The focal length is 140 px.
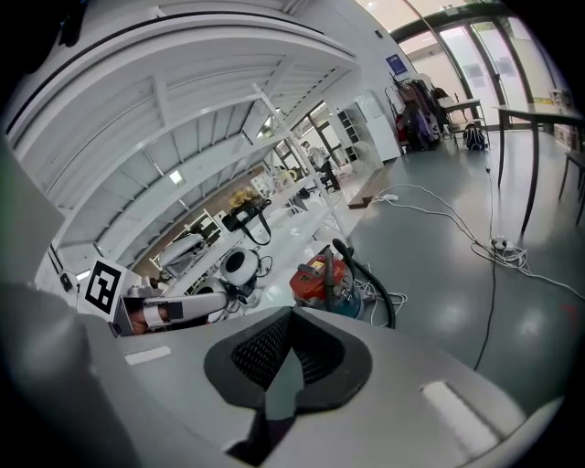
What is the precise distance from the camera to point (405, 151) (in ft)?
7.800

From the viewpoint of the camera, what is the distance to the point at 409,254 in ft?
2.707

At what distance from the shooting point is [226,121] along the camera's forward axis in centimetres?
95.7

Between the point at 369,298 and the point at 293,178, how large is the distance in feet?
3.991

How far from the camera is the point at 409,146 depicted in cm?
223.8

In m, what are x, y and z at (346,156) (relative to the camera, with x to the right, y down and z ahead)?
(1.580, -2.369, 3.597)

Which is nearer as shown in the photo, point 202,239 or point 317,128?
point 202,239

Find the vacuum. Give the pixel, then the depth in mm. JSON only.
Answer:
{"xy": [320, 272], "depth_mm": 598}

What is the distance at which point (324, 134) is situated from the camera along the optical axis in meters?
4.158

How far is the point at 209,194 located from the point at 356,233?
5.052 feet

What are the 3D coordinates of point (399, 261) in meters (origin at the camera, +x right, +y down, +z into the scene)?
(0.759, 0.179, 0.835)

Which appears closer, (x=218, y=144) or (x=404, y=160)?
(x=218, y=144)

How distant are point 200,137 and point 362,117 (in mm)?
3617

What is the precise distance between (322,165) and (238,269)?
12.614 ft

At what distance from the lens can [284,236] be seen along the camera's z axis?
4.575 ft

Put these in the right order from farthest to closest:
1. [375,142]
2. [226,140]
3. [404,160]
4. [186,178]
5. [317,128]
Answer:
[317,128], [186,178], [375,142], [404,160], [226,140]

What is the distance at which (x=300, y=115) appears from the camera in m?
3.805

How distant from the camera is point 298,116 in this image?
152.14 inches
